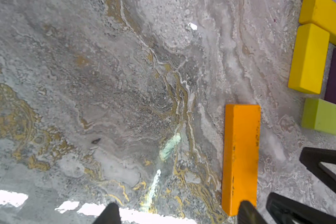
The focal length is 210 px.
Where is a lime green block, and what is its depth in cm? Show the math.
Position in the image: (326, 118)
Edges: (324, 132), (330, 102)
Size in the image = √((330 − 324)² + (132 − 102)²) = 31 px
True size ≈ 3.0 cm
Distance = focal length × true size / size in the image = 210 × 3.0 / 31 = 20.3 cm
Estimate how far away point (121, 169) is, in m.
0.15
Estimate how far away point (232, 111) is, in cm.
17.2
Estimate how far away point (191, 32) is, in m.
0.17
